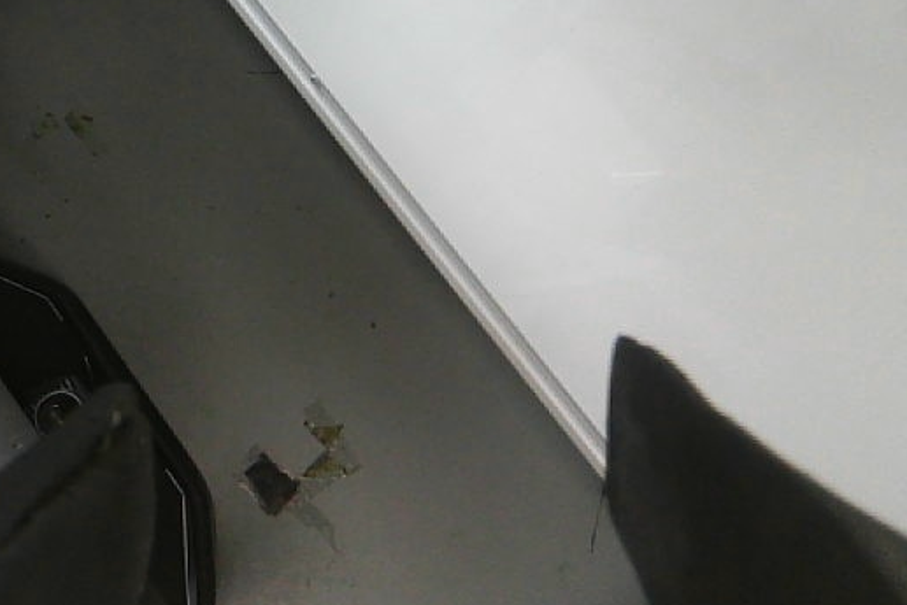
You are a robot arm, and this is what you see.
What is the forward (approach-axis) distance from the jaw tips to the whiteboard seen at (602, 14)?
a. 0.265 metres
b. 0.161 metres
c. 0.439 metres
a.
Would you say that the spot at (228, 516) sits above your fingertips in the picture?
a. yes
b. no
b.
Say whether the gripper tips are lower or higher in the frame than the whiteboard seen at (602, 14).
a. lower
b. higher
a.
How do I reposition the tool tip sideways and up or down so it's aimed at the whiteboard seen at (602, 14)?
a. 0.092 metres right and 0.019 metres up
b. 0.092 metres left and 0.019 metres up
a.
